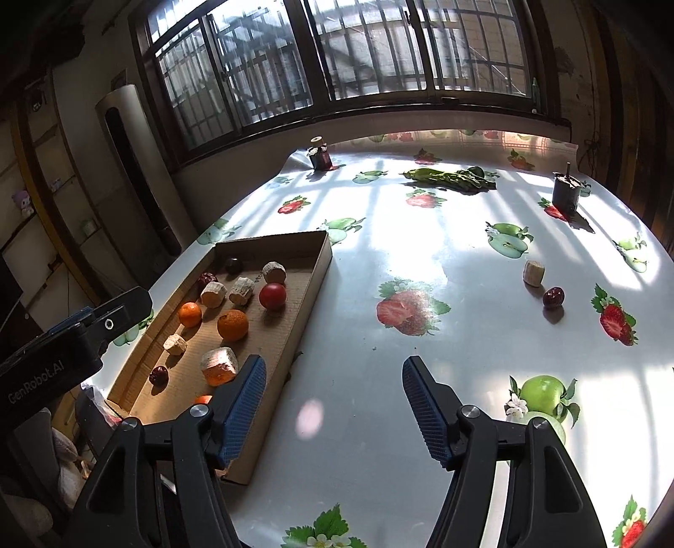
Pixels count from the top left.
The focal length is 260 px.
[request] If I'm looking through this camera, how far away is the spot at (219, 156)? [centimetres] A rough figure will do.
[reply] Around 148 centimetres.
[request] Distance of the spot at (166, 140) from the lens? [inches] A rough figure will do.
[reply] It's roughly 58 inches from the lens.
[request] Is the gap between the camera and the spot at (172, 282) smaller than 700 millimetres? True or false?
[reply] True
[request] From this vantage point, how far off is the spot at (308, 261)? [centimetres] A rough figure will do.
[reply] Approximately 35 centimetres.
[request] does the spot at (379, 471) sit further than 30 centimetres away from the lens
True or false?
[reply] False
